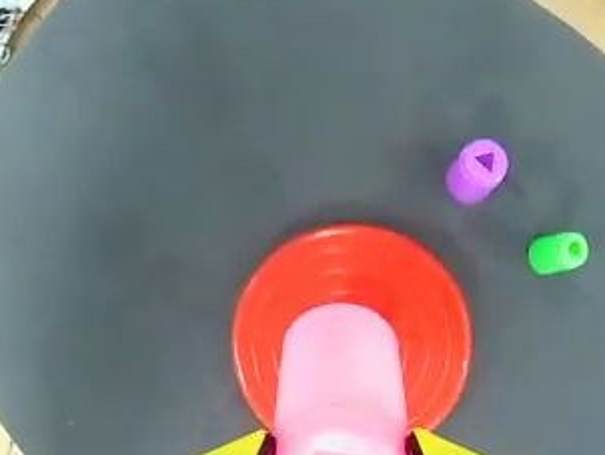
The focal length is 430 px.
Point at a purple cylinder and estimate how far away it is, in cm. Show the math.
Pixel: (479, 167)
Edges: (459, 154), (493, 188)
Apparent span = √((493 - 459)² + (188 - 154)²) = 48 px
True span ≈ 3.1 cm
Depth = focal length · true span / apparent span = 430 · 3.1 / 48 = 27.8 cm
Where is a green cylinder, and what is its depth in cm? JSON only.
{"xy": [559, 251], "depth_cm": 25.5}
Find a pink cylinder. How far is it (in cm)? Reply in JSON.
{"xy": [341, 427], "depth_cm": 9.3}
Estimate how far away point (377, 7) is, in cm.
31.8
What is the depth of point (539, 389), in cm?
30.3
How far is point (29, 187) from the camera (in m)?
0.324
